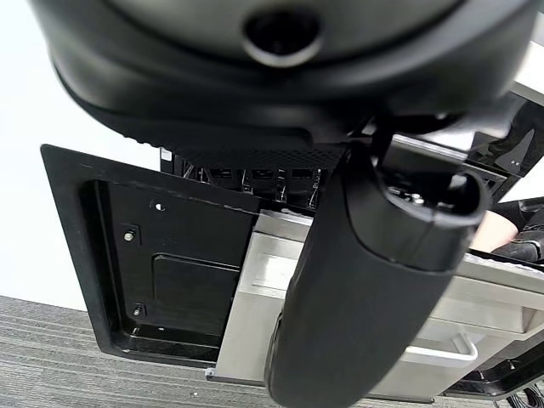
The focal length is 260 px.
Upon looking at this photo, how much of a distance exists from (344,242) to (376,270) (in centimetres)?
1.1

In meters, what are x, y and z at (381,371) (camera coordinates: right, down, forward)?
(0.033, 0.052, 0.086)

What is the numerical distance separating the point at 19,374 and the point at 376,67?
2.890 feet

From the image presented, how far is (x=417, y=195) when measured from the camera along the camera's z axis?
63 millimetres

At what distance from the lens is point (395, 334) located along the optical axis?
0.078m

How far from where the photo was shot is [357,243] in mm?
69

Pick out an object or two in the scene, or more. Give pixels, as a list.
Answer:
- lowered door [171, 272]

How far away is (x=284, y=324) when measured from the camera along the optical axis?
101mm

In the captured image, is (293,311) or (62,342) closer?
(293,311)

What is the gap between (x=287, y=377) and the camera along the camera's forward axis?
3.95 inches

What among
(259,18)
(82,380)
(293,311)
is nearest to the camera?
(259,18)

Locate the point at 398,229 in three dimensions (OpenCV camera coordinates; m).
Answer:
(0.028, 0.003, 0.062)

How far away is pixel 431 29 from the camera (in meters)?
0.044

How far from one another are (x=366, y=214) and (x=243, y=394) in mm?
786

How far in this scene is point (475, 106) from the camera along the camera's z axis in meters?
0.051

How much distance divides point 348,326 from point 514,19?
7.9 cm

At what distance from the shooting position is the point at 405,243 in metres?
0.063

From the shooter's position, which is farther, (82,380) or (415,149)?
(82,380)
